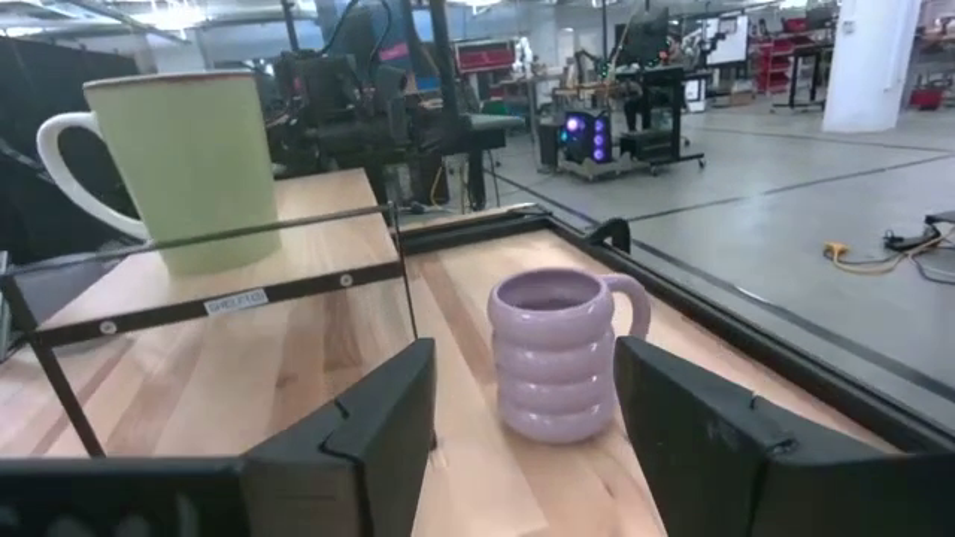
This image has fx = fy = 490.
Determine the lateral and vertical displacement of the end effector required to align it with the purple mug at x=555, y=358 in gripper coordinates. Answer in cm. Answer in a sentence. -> Aligning the claw with the purple mug at x=555, y=358 in the gripper's frame takes 3.9 centimetres right and 10.6 centimetres down.
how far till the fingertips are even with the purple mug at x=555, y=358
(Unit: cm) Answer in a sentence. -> Measured along the approach axis, the fingertips are short of the purple mug at x=555, y=358 by 17.5 centimetres.
